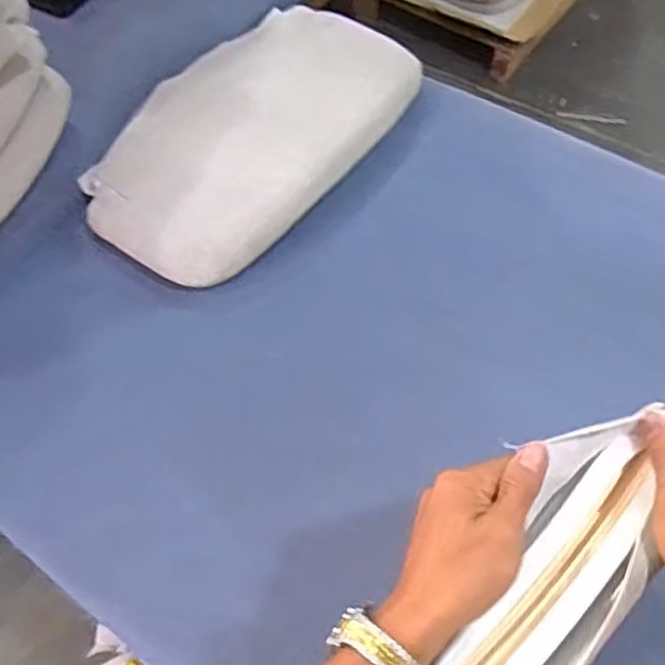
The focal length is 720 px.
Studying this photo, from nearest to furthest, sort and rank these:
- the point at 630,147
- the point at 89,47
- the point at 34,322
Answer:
the point at 34,322 < the point at 89,47 < the point at 630,147

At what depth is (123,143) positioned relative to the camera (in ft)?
2.802

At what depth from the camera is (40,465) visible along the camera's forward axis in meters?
0.731

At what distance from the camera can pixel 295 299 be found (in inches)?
30.99

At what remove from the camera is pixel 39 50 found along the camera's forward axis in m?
0.792

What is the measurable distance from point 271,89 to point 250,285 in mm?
241

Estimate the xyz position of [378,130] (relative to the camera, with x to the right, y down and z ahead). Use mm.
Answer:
(54, -238, 868)

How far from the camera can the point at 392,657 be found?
37.7 cm

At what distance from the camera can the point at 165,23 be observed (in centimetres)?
100.2

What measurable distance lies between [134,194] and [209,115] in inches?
4.81

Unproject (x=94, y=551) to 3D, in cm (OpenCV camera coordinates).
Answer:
(-23.2, 21.4, 69.9)

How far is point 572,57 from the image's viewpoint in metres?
2.149

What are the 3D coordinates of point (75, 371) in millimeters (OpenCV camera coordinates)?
(-267, 41, 756)

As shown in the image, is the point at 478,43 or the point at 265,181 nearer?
the point at 265,181

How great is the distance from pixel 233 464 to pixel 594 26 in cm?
199.7

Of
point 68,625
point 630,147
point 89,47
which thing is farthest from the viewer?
point 630,147

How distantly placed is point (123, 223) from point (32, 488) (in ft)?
0.981

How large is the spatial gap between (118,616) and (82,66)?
669 millimetres

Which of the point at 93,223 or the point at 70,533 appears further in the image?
the point at 93,223

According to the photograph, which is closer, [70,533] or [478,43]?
[70,533]

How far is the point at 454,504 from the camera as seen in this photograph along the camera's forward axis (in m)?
0.405

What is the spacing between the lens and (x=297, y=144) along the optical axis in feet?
2.699

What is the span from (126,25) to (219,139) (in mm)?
305
